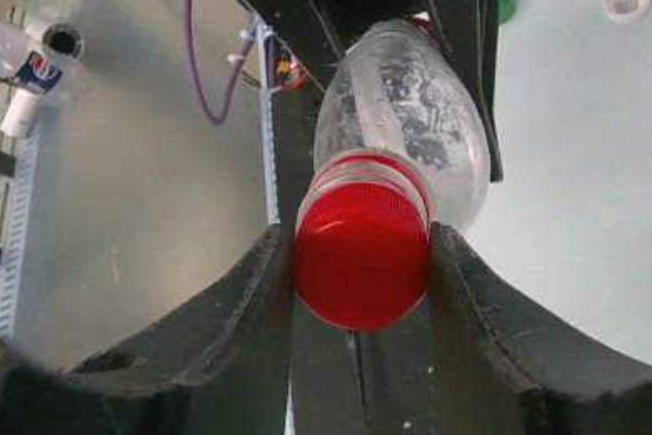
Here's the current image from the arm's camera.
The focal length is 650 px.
### Using top-left origin pixel coordinates, which of the wider bottle at (x=382, y=149) or the red cap at (x=359, y=260) has the maximum vertical coordinate?
the red cap

### For a loop over y counting down from height-1 in top-left-origin pixel coordinates, which is reached first, the red cap at (x=359, y=260) or the wider bottle at (x=382, y=149)?
the red cap

